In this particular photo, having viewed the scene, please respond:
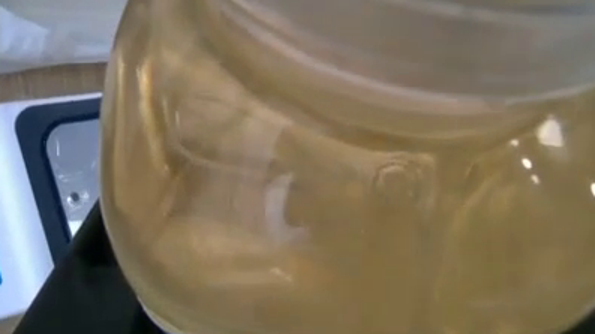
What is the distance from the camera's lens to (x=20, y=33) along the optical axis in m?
0.25

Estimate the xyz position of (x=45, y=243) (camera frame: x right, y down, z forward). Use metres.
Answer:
(-0.118, 0.036, 0.223)

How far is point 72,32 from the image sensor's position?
0.28 m

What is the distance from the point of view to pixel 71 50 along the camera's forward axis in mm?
278

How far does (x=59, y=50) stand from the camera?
0.27 meters

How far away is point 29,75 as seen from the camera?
29.4cm

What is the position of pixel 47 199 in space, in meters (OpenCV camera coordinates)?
(-0.121, 0.016, 0.228)

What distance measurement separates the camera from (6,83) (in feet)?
0.92

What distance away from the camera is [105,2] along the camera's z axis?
0.33 metres

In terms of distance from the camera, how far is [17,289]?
0.702ft

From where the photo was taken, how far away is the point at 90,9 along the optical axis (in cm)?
30.8
